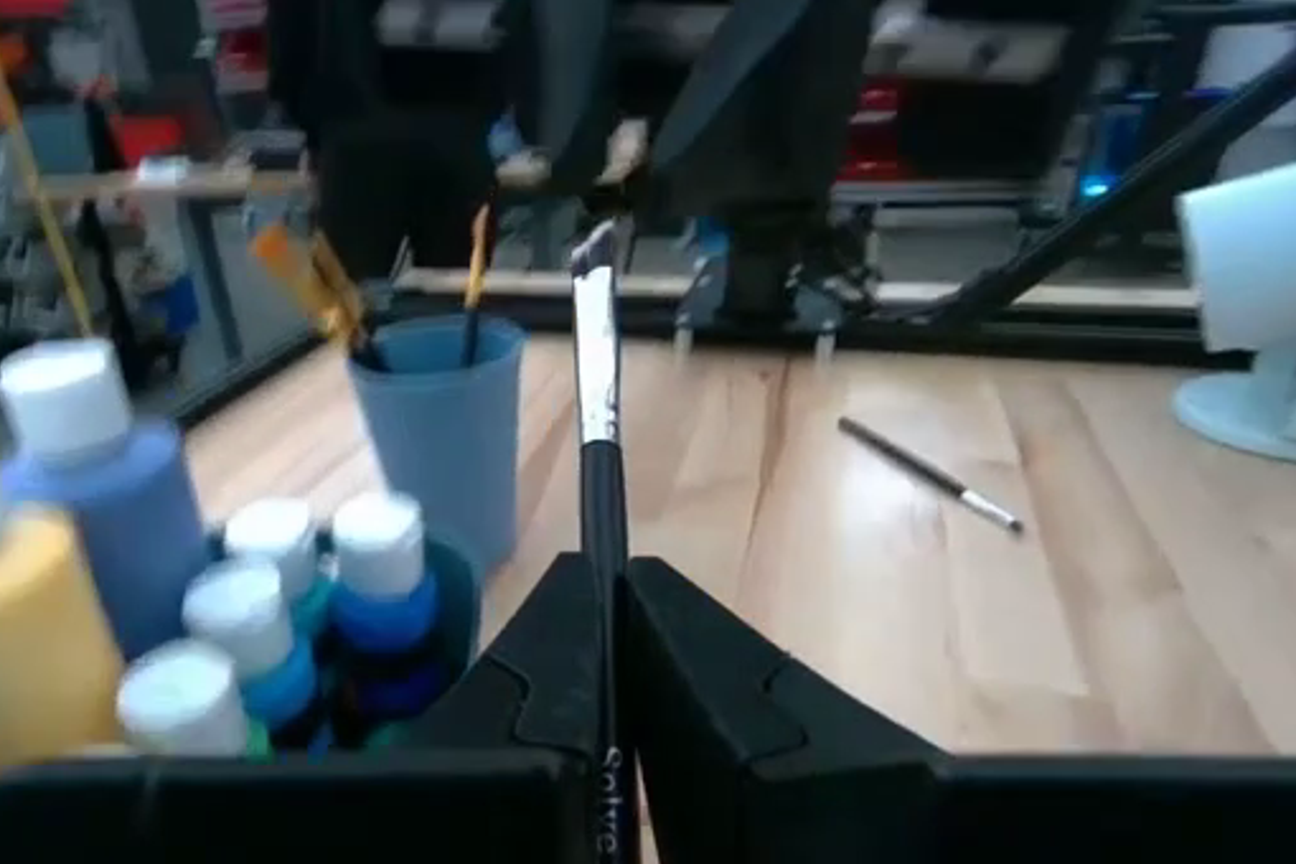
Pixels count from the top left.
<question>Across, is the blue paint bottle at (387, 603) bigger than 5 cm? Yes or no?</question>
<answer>no</answer>
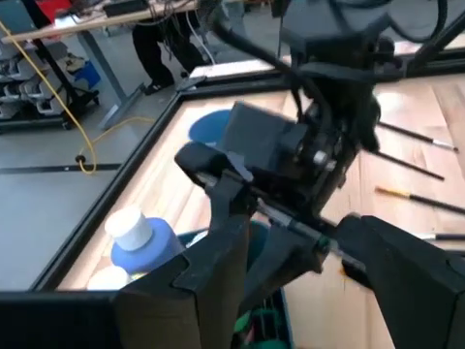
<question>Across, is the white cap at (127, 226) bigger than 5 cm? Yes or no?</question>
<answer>no</answer>
